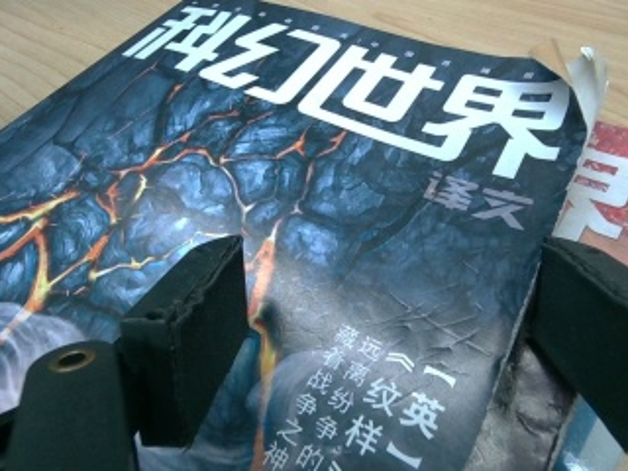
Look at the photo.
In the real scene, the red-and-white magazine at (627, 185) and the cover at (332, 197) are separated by 0.084 m, point to point.
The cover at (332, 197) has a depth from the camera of 0.105 m.
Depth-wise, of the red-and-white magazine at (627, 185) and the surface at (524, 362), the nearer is the surface at (524, 362).
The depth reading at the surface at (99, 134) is 0.145 m.
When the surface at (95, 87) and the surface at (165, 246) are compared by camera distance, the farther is the surface at (95, 87).
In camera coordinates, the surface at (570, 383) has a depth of 0.078 m.
